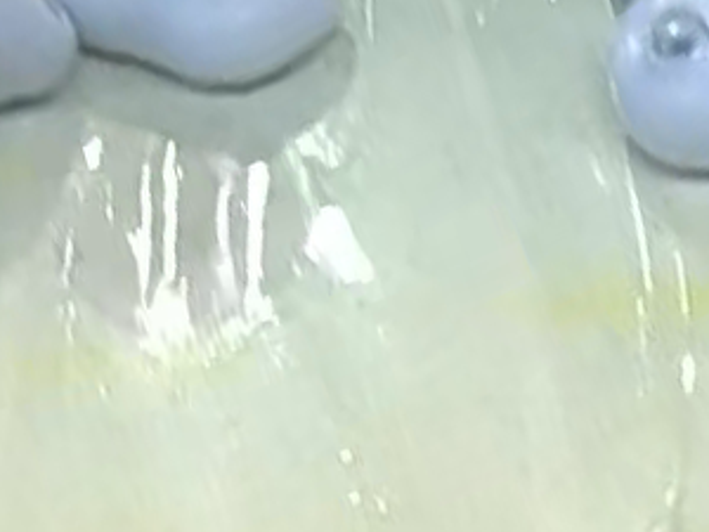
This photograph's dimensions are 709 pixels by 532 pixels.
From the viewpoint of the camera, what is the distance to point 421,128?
0.54 m

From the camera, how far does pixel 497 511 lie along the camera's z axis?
417mm

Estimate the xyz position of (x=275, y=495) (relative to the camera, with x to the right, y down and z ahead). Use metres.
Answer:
(-0.022, 0.063, 0.429)

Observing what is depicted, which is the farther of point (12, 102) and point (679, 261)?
point (12, 102)

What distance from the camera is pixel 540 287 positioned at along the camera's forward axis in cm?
48.4

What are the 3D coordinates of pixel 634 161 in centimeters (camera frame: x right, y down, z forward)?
(9.2, -3.4, 51.6)

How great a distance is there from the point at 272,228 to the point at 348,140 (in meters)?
0.05

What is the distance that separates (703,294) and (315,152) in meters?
0.14

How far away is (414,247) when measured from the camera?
1.661ft

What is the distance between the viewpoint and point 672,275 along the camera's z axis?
48.7cm

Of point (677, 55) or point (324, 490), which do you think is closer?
point (324, 490)

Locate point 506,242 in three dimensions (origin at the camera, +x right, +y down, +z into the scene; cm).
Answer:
(4.9, -0.8, 50.1)

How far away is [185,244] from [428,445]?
0.12 m

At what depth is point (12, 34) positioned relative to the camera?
59.1cm

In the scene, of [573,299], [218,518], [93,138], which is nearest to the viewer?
[218,518]

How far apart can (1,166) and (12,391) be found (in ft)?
0.39

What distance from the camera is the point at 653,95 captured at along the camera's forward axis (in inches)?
20.15

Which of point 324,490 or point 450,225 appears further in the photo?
point 450,225

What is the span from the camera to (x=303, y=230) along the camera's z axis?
51.5cm

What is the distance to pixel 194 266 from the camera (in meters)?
0.50

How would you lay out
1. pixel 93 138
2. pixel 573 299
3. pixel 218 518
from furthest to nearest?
pixel 93 138
pixel 573 299
pixel 218 518

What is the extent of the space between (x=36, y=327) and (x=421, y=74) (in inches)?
6.88

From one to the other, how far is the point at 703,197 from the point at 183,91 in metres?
0.20
